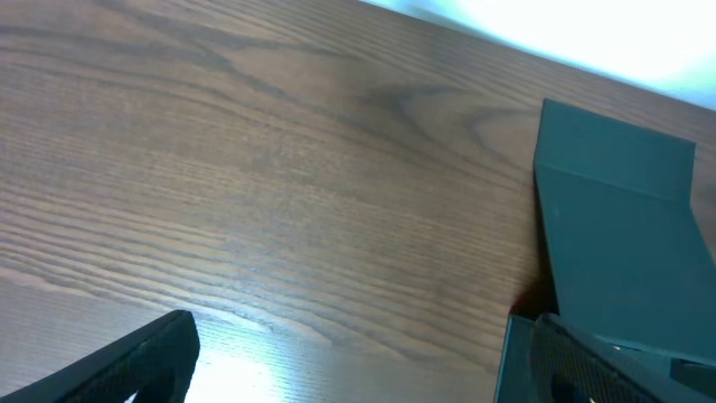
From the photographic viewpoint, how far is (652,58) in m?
0.404

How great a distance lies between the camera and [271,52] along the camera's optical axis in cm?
37.1

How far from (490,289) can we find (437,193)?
0.375 feet

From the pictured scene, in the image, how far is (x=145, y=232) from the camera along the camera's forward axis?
0.337 metres

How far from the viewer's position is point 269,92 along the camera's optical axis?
0.366m

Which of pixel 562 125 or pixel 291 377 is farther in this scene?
pixel 562 125

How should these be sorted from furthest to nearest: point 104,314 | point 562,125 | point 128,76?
point 562,125
point 128,76
point 104,314

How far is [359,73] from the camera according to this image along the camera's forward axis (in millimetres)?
382

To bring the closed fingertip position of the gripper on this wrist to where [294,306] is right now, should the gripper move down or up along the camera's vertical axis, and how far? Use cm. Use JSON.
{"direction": "down", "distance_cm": 6.6}

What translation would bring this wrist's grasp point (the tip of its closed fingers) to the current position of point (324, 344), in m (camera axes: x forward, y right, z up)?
(0.254, -0.034, -0.103)

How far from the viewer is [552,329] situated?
8.5cm

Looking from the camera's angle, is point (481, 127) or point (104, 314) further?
point (481, 127)

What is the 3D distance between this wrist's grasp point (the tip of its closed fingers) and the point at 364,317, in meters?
0.274

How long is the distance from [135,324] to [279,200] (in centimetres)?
17.0

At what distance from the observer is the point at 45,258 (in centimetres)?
32.3

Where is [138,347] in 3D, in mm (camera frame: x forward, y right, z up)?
(72, -45, -29)

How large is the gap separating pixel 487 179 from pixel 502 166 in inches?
0.95

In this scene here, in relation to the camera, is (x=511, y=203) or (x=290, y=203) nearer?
(x=290, y=203)

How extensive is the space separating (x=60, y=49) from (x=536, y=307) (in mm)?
538

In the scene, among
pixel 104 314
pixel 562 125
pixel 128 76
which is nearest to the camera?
pixel 104 314

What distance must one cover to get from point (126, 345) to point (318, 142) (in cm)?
31.0

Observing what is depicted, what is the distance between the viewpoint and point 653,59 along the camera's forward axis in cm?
40.5

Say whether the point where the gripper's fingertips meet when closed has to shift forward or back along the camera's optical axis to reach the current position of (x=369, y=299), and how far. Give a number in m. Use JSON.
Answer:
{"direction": "forward", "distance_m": 0.264}

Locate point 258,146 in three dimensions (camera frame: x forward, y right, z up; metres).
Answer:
(0.360, -0.101, 0.056)

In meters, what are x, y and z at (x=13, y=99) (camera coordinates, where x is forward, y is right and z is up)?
(0.332, -0.321, 0.095)

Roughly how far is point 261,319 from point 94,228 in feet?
0.571

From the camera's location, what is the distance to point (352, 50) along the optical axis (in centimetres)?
38.3
